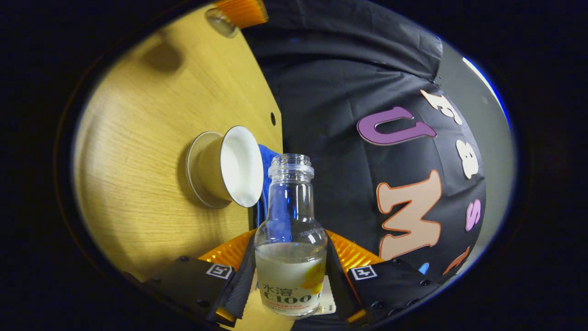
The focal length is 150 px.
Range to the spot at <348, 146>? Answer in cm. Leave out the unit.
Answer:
53.3
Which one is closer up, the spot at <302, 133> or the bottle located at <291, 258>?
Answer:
bottle located at <291, 258>
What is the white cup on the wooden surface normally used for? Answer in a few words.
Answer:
Holding drinks
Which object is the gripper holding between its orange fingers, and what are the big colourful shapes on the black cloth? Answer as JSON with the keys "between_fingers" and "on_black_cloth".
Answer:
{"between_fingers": "clear bottle", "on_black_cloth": "letters"}
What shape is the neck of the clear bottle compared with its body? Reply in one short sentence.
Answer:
The neck is a narrow cylinder that widens into a broader round body.
